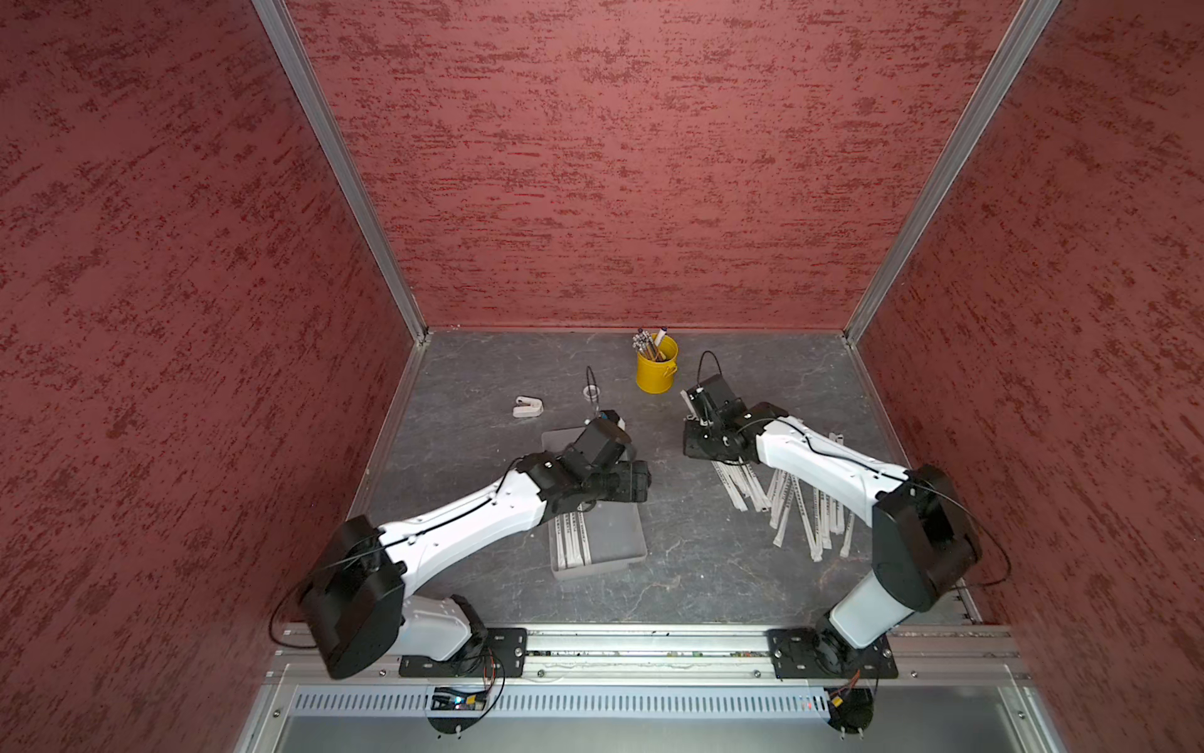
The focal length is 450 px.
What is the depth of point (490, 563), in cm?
85.1
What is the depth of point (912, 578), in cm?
45.9
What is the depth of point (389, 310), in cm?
113.0
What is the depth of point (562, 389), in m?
1.111
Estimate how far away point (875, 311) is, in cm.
117.8
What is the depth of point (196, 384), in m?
0.606
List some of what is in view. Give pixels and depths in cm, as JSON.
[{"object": "perforated cable duct", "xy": [308, 703], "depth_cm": 71.3}, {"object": "yellow metal cup", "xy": [654, 376], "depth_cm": 105.3}, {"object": "white plastic clip", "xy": [525, 406], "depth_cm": 105.7}, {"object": "aluminium base rail", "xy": [595, 653], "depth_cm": 77.0}]
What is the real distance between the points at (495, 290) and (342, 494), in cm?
57.6
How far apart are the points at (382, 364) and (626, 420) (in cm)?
60.2
